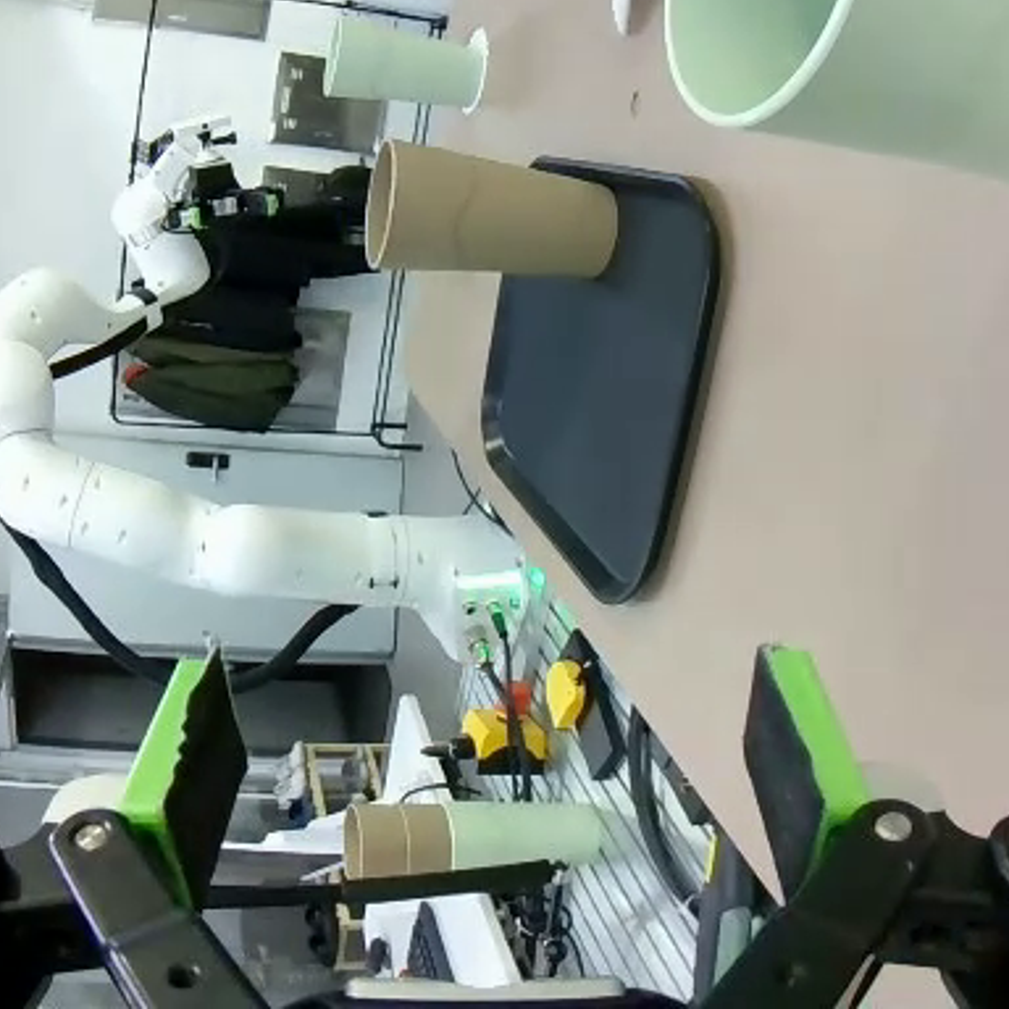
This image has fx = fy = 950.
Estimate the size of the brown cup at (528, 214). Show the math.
Actual size ≈ 16.8 cm
Opposite edges: (368, 202), (615, 221)
Apparent size = √((615 - 368)² + (221 - 202)²) = 248 px
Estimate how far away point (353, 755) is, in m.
3.737
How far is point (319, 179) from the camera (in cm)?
425.3
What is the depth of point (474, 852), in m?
0.843
